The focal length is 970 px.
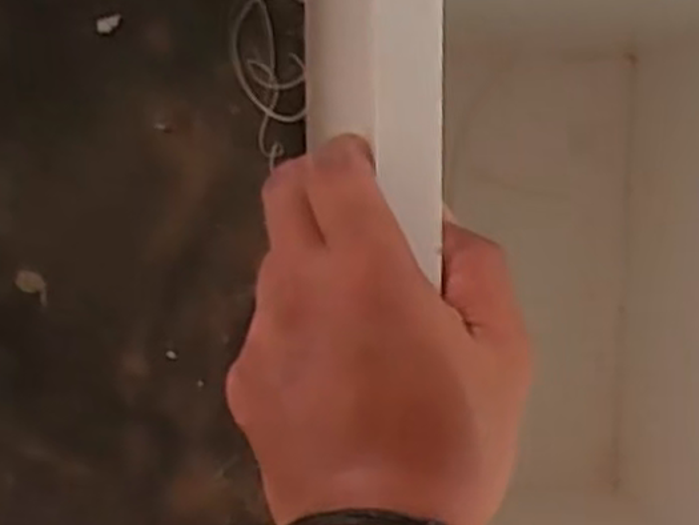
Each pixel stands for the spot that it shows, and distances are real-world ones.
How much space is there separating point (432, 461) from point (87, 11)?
667 mm

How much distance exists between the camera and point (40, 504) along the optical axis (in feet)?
2.907

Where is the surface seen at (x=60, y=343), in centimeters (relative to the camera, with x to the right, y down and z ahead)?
(-25.8, 7.2, 86.7)

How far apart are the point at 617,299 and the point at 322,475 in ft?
2.065

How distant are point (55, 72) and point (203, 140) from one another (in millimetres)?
133

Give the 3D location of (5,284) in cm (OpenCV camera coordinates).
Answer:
(-30.2, 2.0, 85.8)

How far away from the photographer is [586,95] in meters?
0.838

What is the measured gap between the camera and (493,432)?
10.55 inches

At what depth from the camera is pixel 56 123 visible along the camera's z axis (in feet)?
2.745

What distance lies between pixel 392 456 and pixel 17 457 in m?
0.703

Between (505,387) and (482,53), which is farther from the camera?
(482,53)

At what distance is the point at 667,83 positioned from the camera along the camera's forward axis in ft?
2.772

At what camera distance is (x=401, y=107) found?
0.288 metres

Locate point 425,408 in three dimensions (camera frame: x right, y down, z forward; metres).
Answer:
(0.021, 0.040, 0.261)

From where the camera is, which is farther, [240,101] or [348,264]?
[240,101]

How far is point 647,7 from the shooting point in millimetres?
835

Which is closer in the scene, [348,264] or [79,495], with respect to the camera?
[348,264]

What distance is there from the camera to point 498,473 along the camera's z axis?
0.897ft

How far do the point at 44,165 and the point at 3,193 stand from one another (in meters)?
0.045

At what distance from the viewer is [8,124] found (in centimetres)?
83.7

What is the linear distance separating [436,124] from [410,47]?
2.3 centimetres
